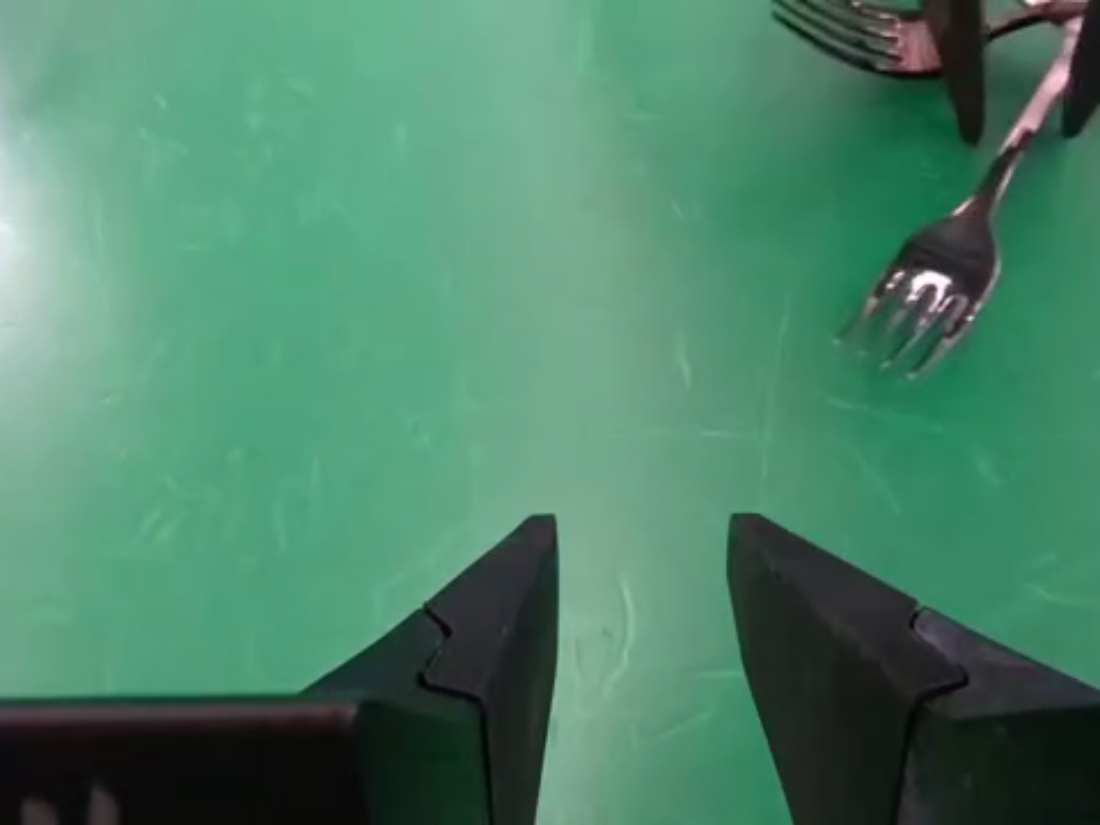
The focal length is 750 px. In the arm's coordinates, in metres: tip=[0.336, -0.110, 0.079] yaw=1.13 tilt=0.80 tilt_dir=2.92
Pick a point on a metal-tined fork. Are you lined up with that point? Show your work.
Metal-tined fork: pixel (938, 283)
Spot straight below the gripper: (693, 633)
Offset right in the image ~ 0.072 m
Offset up in the image ~ 0.087 m
Image right, in the arm's axes = (cos(yaw), sin(yaw)) = (cos(1.13), sin(1.13)) = (0.427, 0.904)
Image up, in the arm's axes = (-sin(yaw), cos(yaw)) = (-0.904, 0.427)
Move = offset right * image right + offset up * image up = 0.072 * (0.427, 0.904) + 0.087 * (-0.904, 0.427) = (-0.048, 0.102) m
New position = tip + move = (0.336, -0.110) + (-0.048, 0.102) = (0.288, -0.008) m
Distance to move = sqrt((-0.048)**2 + 0.102**2) = 0.113 m
Lined up (within 0.02 m)? 0.113 >= 0.02, so no
